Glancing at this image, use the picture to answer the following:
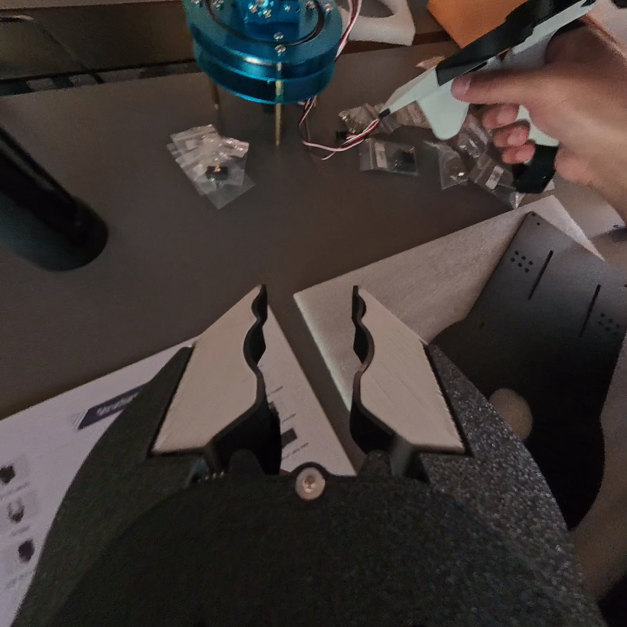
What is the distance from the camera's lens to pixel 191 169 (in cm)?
22.9

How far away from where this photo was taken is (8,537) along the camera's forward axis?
14.4 cm

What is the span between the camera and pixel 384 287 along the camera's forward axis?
0.226m

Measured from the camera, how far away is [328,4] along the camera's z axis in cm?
21.3

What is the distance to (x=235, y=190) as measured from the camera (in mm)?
232

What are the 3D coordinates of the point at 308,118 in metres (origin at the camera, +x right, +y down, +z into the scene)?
(-0.005, -0.205, 0.276)

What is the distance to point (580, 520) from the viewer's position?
0.617 ft

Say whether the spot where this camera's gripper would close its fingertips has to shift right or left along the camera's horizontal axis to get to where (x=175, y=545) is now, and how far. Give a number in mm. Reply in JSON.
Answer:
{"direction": "left", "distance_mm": 23}

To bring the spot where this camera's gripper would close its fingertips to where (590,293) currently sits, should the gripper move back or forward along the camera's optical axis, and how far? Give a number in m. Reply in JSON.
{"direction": "forward", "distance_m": 0.101}

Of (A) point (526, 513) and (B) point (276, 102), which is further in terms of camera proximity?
(B) point (276, 102)

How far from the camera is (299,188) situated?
247mm

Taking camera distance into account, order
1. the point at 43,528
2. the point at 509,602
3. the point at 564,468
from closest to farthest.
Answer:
the point at 509,602 < the point at 43,528 < the point at 564,468

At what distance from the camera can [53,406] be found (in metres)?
0.166

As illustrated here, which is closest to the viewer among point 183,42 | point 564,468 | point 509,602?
point 509,602

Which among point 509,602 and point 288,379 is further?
point 288,379

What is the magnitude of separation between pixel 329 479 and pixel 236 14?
297 mm

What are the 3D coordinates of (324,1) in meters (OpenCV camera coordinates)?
(0.009, -0.254, 0.214)

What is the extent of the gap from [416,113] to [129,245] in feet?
1.087

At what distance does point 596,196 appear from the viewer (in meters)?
0.307

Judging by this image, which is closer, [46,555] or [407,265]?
[46,555]

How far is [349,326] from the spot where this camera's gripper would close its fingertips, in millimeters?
70

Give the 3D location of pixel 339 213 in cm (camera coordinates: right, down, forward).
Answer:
(2.5, -9.3, 24.6)

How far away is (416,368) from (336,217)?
19.3 centimetres

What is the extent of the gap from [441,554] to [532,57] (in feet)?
1.050

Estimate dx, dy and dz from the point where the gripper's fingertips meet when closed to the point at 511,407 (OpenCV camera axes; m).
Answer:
(0.157, 0.089, 0.056)

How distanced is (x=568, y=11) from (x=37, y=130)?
41.0 cm

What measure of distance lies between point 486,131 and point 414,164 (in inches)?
4.62
